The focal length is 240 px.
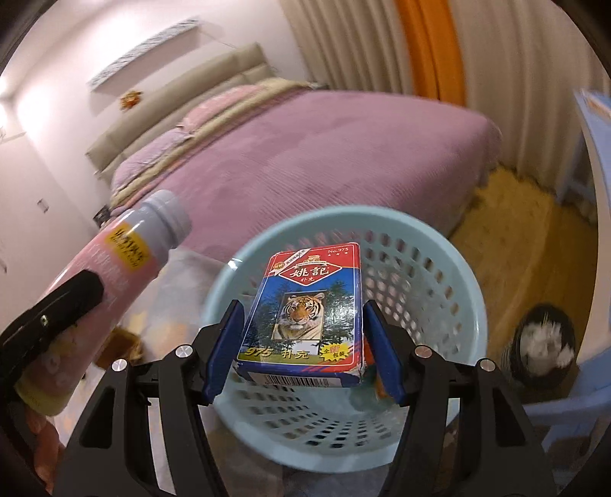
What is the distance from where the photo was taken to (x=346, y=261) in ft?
0.44

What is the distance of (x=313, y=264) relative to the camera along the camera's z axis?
0.457ft

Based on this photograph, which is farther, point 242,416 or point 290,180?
point 290,180

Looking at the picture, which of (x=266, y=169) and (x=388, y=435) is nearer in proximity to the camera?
(x=388, y=435)

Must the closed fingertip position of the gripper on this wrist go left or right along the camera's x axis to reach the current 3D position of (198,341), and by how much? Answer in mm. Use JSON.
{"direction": "left", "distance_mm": 44}

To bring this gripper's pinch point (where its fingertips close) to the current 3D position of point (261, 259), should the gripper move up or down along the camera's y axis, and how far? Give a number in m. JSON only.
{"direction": "up", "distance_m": 0.024}

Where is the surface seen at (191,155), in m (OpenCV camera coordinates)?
(-0.742, -0.602, 1.319)

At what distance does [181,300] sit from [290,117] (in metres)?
1.17

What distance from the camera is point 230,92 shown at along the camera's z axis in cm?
144.6

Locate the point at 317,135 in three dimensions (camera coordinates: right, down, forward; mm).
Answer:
(47, -447, 855)

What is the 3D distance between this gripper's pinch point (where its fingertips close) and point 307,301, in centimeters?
1.5

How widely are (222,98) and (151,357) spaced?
177.8cm

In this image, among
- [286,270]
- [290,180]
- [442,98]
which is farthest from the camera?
[442,98]

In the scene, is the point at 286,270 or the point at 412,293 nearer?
the point at 286,270

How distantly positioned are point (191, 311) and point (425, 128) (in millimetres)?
856

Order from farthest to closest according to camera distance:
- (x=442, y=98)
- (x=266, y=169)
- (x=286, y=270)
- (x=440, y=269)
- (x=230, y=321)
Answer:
(x=442, y=98) → (x=266, y=169) → (x=440, y=269) → (x=286, y=270) → (x=230, y=321)

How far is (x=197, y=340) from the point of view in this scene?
83 millimetres

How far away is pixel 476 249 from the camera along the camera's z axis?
2.763ft

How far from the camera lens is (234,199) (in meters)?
0.73

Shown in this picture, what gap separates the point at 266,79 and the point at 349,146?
5.307 feet

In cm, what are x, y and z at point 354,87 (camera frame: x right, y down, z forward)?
(44.5, -144.7, 173.1)

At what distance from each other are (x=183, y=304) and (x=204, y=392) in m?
0.22

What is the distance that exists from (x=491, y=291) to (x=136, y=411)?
3.414ft

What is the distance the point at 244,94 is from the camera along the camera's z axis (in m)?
1.42

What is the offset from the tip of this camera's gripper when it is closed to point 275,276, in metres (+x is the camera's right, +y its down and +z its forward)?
(-0.018, -0.020, 0.008)

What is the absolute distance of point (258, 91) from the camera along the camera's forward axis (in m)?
1.44

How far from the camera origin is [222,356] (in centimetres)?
8.0
